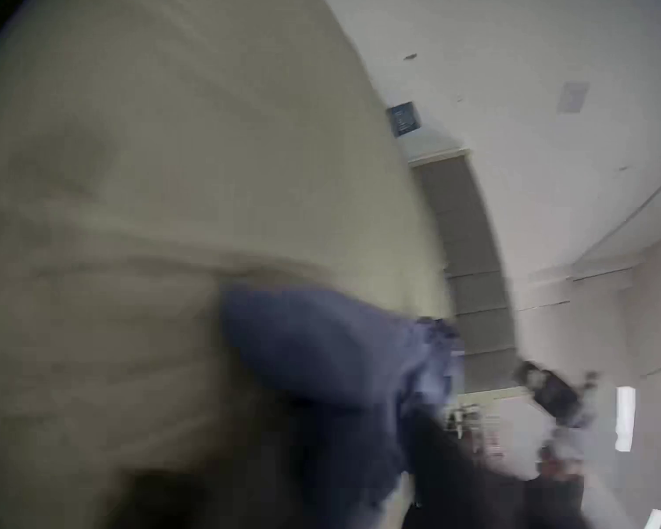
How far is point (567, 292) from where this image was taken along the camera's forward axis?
3691 mm

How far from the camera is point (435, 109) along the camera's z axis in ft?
3.04

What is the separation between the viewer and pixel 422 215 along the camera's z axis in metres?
0.81

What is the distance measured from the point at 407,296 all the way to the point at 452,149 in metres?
1.13

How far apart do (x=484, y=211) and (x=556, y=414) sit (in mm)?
996

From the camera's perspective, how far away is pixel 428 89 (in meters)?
0.83

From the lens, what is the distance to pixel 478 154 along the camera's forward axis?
118.3 cm

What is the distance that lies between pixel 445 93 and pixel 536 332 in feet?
17.19

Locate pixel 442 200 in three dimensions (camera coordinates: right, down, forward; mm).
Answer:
(513, -312, 1065)

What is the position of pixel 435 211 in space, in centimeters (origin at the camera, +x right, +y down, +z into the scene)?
(47.6, -25.4, 106.1)

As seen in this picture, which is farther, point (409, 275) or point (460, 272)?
point (460, 272)

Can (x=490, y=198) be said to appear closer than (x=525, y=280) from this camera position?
Yes

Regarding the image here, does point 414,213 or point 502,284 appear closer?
point 414,213

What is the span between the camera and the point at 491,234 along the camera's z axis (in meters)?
0.93

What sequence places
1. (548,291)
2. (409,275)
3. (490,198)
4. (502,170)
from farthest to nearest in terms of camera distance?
(548,291)
(490,198)
(502,170)
(409,275)

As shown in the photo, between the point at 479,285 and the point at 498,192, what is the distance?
108.7 centimetres

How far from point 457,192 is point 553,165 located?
0.94 metres

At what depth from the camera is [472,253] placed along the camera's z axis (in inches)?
36.94

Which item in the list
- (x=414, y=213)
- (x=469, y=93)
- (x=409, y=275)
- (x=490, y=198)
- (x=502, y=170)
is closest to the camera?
(x=409, y=275)

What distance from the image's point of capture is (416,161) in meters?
1.19

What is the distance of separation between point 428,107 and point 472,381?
3.902 feet

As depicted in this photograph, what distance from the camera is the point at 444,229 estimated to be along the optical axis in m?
1.02

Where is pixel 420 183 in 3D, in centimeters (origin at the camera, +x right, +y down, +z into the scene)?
(43.4, -41.1, 113.8)
